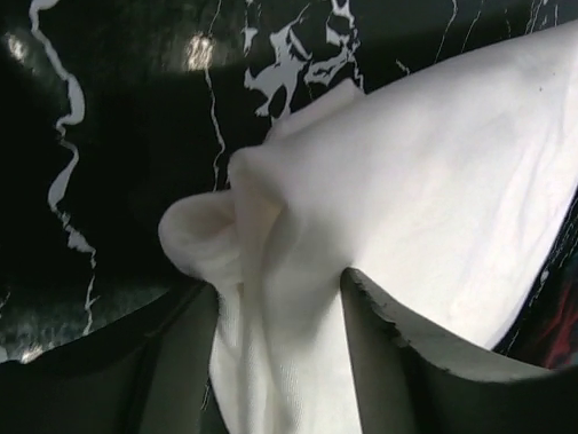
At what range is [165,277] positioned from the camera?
0.14m

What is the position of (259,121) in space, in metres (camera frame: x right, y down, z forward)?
(-0.009, -0.028, 0.133)

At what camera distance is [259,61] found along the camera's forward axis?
0.403 feet

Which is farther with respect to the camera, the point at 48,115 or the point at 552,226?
the point at 552,226

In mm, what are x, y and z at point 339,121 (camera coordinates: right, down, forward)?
(14, -27, 126)

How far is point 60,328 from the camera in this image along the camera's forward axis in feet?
0.40

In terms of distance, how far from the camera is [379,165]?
133 mm

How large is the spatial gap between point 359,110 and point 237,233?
0.162ft

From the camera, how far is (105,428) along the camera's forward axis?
58mm

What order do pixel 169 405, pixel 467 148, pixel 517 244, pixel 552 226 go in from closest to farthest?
pixel 169 405 → pixel 467 148 → pixel 517 244 → pixel 552 226

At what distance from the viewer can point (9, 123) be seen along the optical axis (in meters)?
0.09

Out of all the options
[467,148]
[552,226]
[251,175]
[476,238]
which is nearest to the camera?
[251,175]

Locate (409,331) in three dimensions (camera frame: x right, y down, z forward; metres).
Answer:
(0.025, 0.023, 0.091)

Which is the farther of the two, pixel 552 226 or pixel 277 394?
pixel 552 226

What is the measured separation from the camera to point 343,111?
12.9 centimetres

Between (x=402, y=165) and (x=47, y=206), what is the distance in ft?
0.33

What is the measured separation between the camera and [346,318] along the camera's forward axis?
137 millimetres

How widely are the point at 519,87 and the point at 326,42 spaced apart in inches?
3.19

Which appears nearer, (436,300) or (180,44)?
(180,44)

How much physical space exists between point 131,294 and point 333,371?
77 mm

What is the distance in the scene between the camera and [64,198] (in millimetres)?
106

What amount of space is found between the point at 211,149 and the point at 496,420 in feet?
0.32

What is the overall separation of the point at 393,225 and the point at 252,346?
6.1cm
